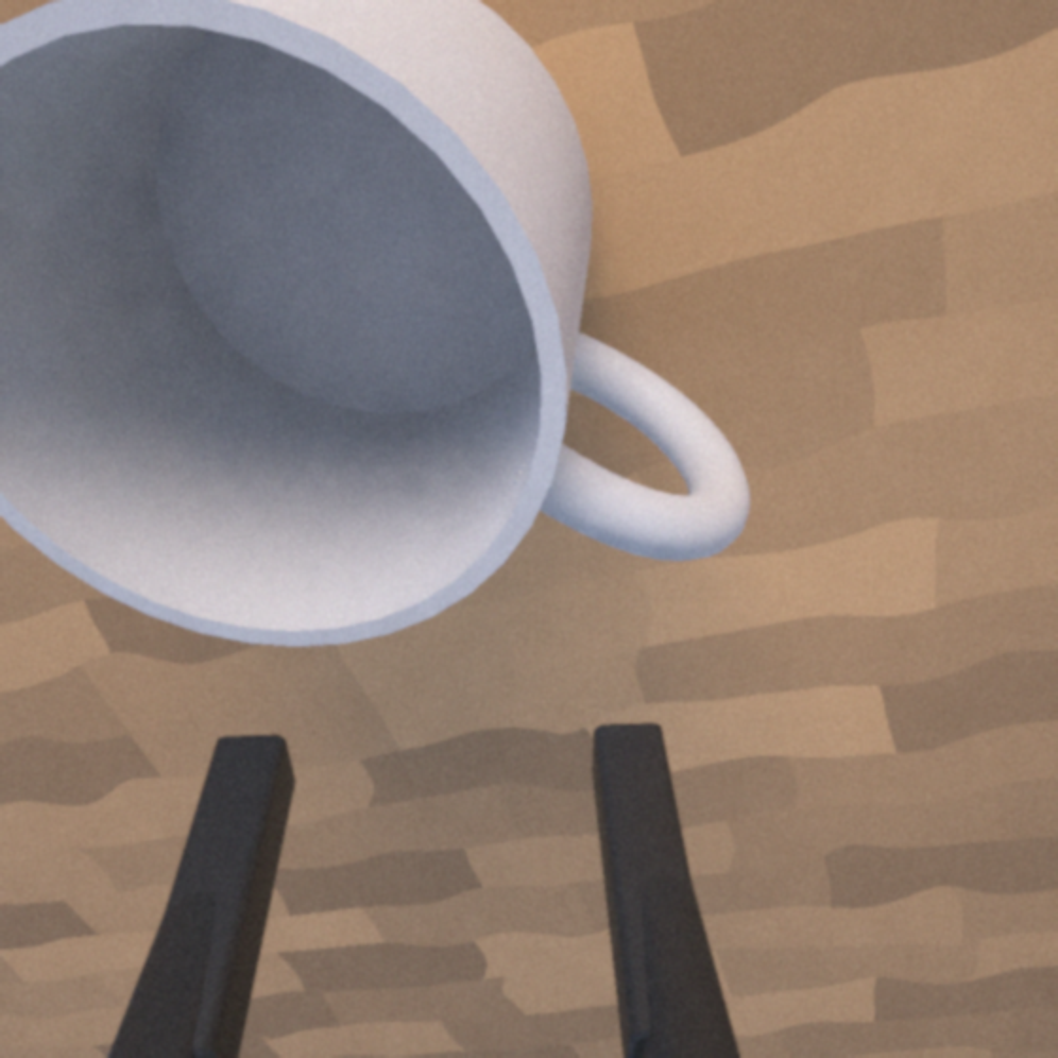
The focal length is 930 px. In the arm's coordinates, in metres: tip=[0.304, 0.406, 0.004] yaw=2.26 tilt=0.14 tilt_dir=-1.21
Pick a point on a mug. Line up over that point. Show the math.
Mug: at (308, 316)
Where the gripper would land: (512, 453)
Offset right in the picture ~ -0.041 m
Offset up in the picture ~ 0.032 m
Picture right, in the arm's axes = (cos(yaw), sin(yaw)) = (cos(2.26), sin(2.26)) = (-0.636, 0.772)
Picture up, in the arm's axes = (-sin(yaw), cos(yaw)) = (-0.772, -0.636)
Move = offset right * picture right + offset up * picture up = -0.041 * (-0.636, 0.772) + 0.032 * (-0.772, -0.636) = (0.001, -0.052) m
New position = tip + move = (0.304, 0.406) + (0.001, -0.052) = (0.305, 0.354) m
Distance to move = sqrt(0.001**2 + (-0.052)**2) = 0.052 m
Lined up already (within 0.02 m)? 0.052 >= 0.02, so no
